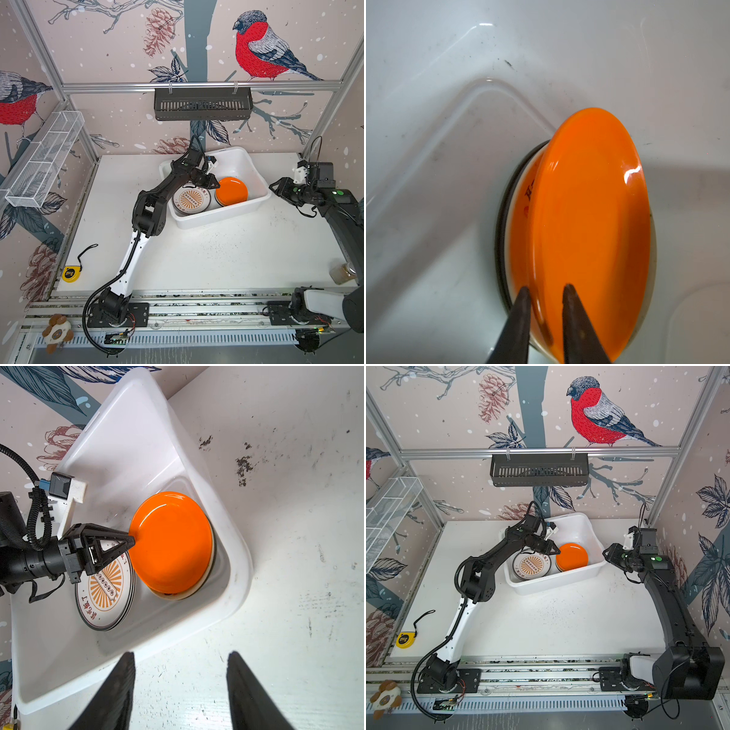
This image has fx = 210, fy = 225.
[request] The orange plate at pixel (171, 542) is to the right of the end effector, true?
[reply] no
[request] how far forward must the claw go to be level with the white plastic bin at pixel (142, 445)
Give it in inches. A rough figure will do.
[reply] Still 13 inches.
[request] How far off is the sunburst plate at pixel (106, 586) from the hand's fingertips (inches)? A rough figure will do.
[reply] The sunburst plate at pixel (106, 586) is 15 inches away.
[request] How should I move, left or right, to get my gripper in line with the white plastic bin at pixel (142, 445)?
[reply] It's left for the white plastic bin at pixel (142, 445).
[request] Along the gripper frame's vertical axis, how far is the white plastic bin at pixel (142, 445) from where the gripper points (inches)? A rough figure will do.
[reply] You need 3 inches up.
